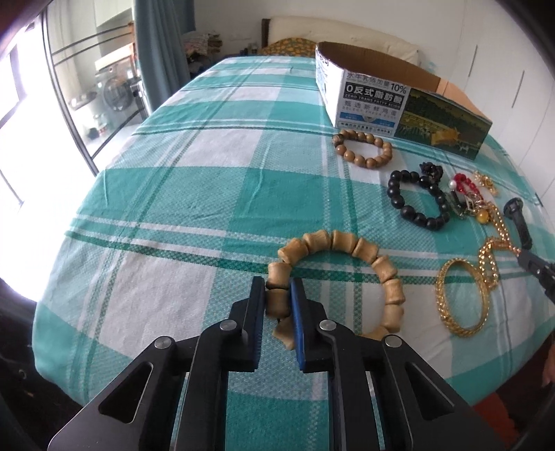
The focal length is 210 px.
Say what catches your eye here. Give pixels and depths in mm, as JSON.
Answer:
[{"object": "teal-checked bedspread", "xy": [194, 194], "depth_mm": 169}]

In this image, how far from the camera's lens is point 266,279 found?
129 mm

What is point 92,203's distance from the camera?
0.165 metres

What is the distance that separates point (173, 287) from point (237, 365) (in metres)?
0.079

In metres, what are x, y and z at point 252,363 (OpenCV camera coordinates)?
(-0.008, 0.047, 0.065)

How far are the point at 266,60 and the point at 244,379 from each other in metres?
0.718

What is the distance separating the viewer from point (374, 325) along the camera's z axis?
0.112 meters

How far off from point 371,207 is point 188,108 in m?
0.301

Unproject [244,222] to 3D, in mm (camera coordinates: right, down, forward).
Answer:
(-23, -6, 154)

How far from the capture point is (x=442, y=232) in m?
0.152

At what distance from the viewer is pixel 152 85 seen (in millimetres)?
1155

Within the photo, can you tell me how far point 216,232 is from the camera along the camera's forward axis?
0.149 m

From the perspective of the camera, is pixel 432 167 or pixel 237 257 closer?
pixel 237 257

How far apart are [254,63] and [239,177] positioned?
52.1 cm

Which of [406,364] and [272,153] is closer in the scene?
[406,364]

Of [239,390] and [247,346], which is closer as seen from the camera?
[247,346]

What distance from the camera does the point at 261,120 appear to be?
246 mm

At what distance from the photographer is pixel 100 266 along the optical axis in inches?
5.02
